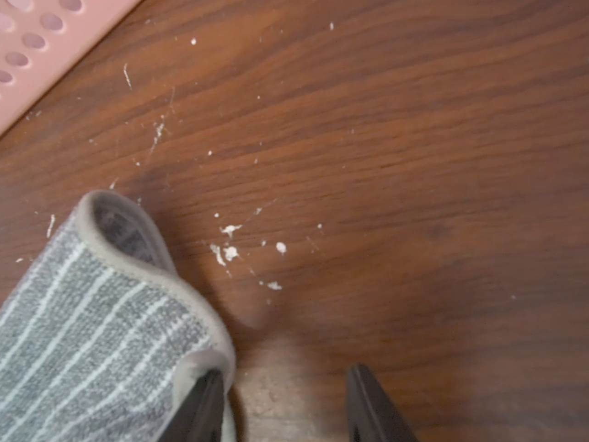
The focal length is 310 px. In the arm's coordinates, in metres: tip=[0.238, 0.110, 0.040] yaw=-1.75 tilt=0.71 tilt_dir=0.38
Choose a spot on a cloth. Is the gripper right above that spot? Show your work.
Cloth: at (70, 384)
Going straight down, the gripper lands at: (300, 355)
Gap right in the picture: about -0.107 m
Gap up in the picture: about -0.021 m
Picture right, in the arm's axes = (cos(yaw), sin(yaw)) = (cos(-1.75), sin(-1.75)) = (-0.178, -0.984)
Picture up, in the arm's axes = (-sin(yaw), cos(yaw)) = (0.984, -0.178)
Move = gap right * picture right + gap up * picture up = -0.107 * (-0.178, -0.984) + (-0.021) * (0.984, -0.178) = (-0.002, 0.109) m
Target = tip + move = (0.238, 0.110) + (-0.002, 0.109) = (0.236, 0.219) m
Length of the move = sqrt((-0.002)^2 + 0.109^2) = 0.109 m
Lined up (within 0.02 m)? 0.109 >= 0.02, so no
